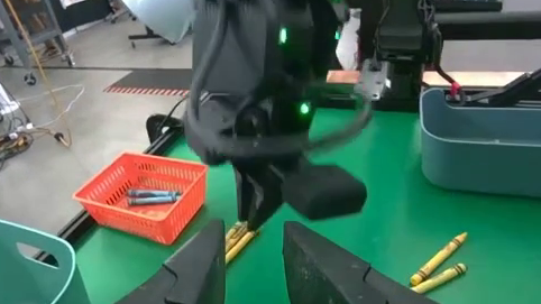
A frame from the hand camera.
If you widened the canvas to add room next to the blue crayon at pixel [157, 199] on the side away from the yellow crayon at pixel [427, 269], which edge would you extend, right or left?
Left
A shout from the camera bounces off each object. Which of the yellow crayon at pixel [427, 269] or the blue crayon at pixel [157, 199] sends its echo back quicker?
The yellow crayon
With a left-right mirroring error, which side of the gripper would the yellow crayon at pixel [427, 269] show up on in the camera image, right or left?
Left
